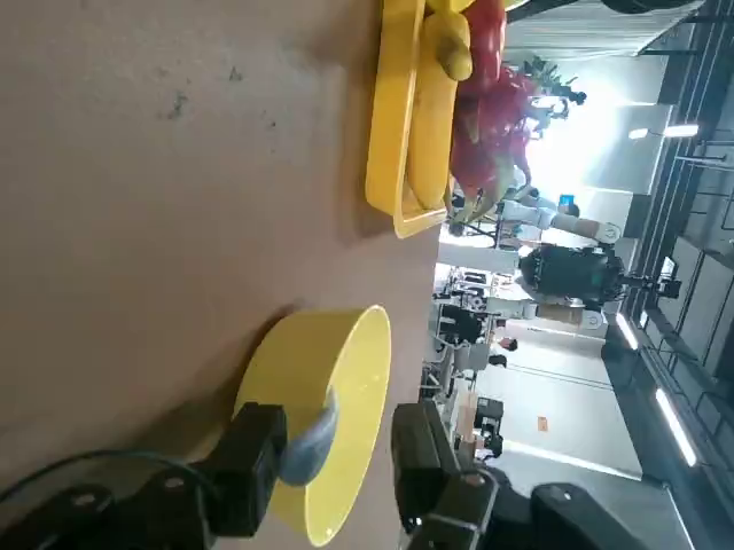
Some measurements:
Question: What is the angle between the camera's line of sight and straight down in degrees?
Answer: approximately 73°

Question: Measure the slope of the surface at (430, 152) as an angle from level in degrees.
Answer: approximately 73°

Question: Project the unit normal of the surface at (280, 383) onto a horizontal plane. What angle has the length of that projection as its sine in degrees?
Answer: approximately 76°

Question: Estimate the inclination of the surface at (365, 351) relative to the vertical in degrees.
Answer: approximately 21°

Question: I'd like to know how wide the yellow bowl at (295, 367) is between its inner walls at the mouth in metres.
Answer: approximately 0.112m

